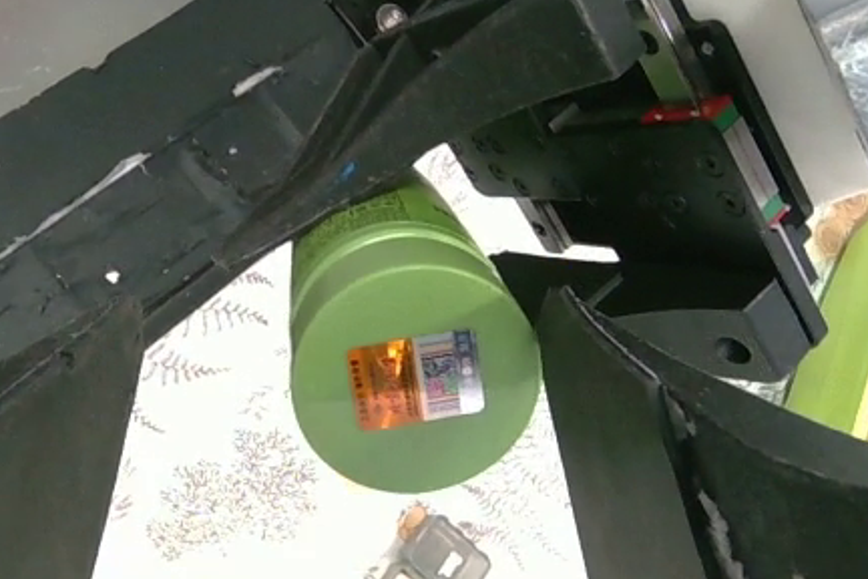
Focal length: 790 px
What would you say the width of the green pill bottle is in inches? Just the number. 1.9
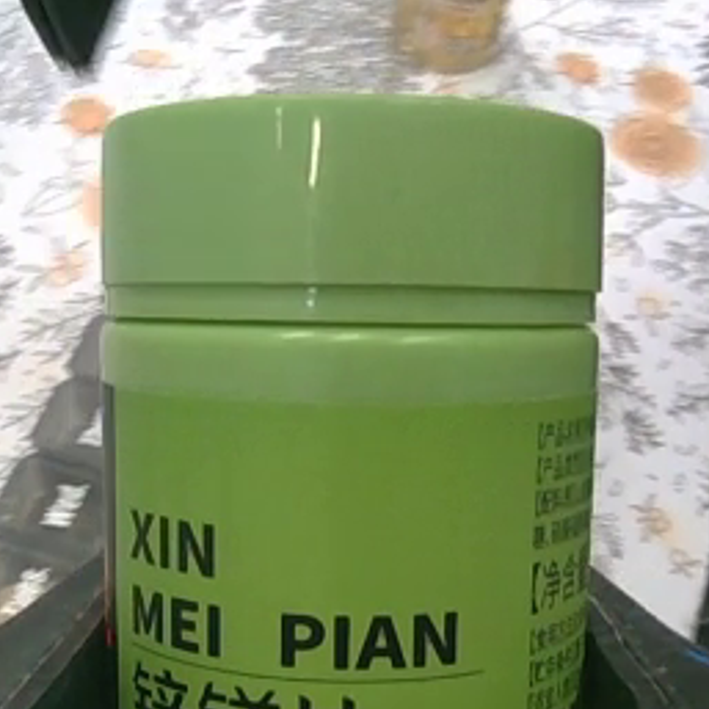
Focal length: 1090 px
What would you say the width of the cap at 274,205 is in inches? Just the number. 0.7
